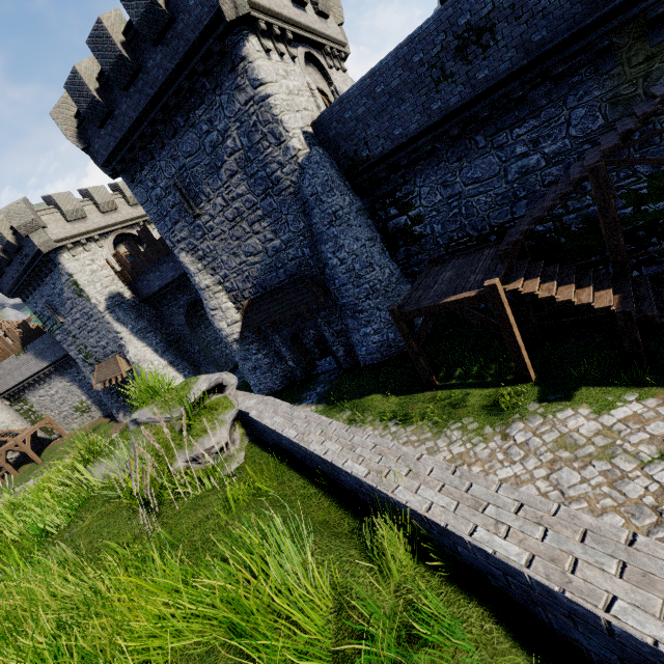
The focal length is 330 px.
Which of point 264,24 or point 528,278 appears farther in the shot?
point 264,24

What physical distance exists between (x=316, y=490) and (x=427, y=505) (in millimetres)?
1834

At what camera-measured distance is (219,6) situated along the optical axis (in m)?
10.8

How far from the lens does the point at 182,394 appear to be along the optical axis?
6.19m

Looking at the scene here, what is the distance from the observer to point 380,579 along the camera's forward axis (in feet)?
7.84

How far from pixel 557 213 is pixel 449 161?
412 centimetres

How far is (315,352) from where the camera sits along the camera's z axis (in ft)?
67.2

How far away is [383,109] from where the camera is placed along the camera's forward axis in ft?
39.0

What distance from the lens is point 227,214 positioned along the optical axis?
15523 mm

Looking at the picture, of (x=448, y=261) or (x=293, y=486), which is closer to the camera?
(x=293, y=486)

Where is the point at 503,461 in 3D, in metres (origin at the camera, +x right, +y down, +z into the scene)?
(4.02, 3.03, 7.78)

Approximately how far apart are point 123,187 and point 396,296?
25.1 meters

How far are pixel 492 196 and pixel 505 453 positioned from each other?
29.6ft

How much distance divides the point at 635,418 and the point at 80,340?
113 ft

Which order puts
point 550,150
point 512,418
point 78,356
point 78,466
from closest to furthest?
point 78,466 → point 512,418 → point 550,150 → point 78,356

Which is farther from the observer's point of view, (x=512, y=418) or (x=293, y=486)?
(x=512, y=418)

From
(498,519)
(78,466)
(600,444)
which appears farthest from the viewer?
(600,444)

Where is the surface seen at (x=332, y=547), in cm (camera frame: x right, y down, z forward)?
(0, 186, 286)

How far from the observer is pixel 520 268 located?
925cm

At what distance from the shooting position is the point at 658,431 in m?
6.49

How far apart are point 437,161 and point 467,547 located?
508 inches

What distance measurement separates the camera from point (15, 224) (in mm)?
21016

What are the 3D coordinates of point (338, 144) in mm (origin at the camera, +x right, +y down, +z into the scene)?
(273, -7584, 13445)
